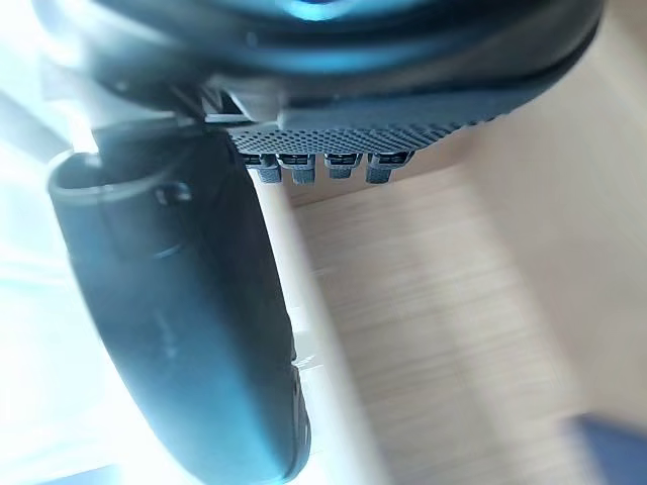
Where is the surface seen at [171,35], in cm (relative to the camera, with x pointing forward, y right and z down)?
(4.2, -2.2, -2.9)

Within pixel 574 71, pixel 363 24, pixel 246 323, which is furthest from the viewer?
pixel 574 71

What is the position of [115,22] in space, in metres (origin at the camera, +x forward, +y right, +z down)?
(0.041, -0.029, -0.030)

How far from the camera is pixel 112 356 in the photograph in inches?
2.27

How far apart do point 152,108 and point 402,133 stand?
0.160 ft

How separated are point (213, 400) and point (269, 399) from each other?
0.044ft

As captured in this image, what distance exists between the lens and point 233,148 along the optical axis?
2.33 inches

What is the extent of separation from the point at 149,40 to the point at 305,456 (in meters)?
0.104

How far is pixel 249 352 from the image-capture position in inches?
2.51

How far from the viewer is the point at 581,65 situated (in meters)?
0.241

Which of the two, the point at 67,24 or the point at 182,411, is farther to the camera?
the point at 182,411

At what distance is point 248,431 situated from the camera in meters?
0.072

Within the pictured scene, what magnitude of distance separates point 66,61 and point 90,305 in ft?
0.127

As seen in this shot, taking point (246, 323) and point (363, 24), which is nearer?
point (363, 24)

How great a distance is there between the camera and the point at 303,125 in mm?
60

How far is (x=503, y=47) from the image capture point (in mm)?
46

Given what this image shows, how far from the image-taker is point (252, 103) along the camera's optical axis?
52mm

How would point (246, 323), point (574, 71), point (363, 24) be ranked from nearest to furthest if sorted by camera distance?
1. point (363, 24)
2. point (246, 323)
3. point (574, 71)

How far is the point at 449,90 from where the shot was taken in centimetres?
5.0

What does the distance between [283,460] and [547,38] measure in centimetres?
10.7

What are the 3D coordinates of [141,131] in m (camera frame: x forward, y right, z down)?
(0.050, -0.031, -0.019)

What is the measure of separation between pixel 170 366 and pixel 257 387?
0.019 metres
